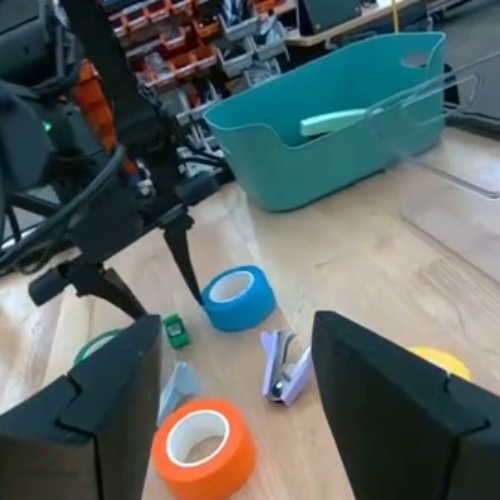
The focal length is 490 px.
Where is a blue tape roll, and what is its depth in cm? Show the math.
Pixel: (238, 292)
Opposite edges: (207, 315), (268, 285)
Span in pixels = √((268 − 207)² + (315 − 285)²) = 68 px
Physical span ≈ 5.9 cm
Distance = focal length × physical span / span in pixels = 490 × 5.9 / 68 = 42.5 cm
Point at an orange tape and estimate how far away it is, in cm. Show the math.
Pixel: (205, 481)
Opposite edges: (160, 474), (247, 430)
Span in pixels = √((247 − 160)² + (474 − 430)²) = 97 px
Physical span ≈ 5.9 cm
Distance = focal length × physical span / span in pixels = 490 × 5.9 / 97 = 29.8 cm
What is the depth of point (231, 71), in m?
2.32
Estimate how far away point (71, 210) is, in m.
0.35
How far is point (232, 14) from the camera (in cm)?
224.8
